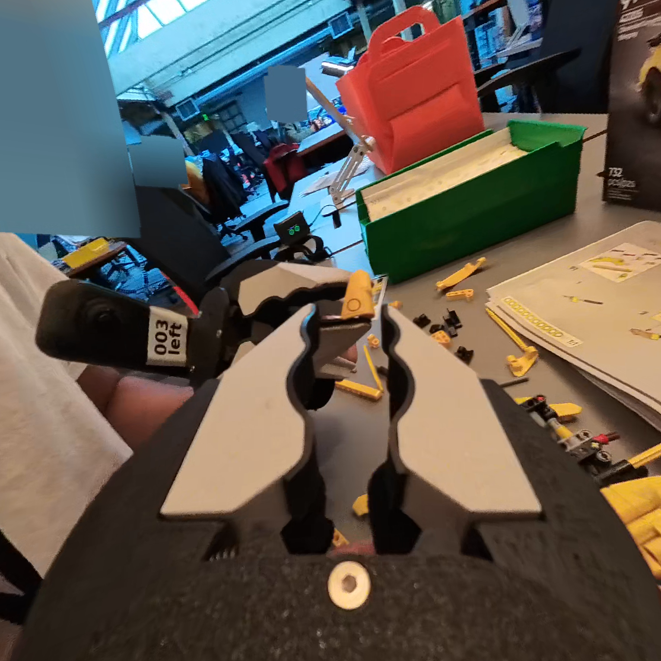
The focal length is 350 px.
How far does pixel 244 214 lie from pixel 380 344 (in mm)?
4519

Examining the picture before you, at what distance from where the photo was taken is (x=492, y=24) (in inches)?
141.59

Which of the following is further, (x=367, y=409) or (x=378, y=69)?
(x=378, y=69)

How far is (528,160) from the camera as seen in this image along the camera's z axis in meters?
0.409

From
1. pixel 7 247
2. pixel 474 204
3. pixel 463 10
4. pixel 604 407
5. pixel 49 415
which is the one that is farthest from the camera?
pixel 463 10

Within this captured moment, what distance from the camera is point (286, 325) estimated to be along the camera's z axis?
0.119m

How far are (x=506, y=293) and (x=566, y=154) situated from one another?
193 mm

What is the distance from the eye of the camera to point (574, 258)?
14.75 inches

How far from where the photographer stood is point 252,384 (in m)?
0.094

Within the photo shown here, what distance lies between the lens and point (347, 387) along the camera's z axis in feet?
1.197

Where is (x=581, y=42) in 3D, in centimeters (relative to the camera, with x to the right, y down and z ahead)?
(70.2, -79.8, 95.4)

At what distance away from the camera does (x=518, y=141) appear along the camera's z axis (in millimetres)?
553

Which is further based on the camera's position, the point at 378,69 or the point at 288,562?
the point at 378,69

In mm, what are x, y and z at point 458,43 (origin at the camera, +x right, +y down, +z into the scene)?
(304, -669, 826)

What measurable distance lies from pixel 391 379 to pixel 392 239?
15.34 inches

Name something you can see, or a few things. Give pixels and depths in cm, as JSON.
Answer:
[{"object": "table", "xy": [591, 182], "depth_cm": 49.7}]

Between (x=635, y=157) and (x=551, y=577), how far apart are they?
1.662 feet

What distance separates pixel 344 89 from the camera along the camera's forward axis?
101.8 cm
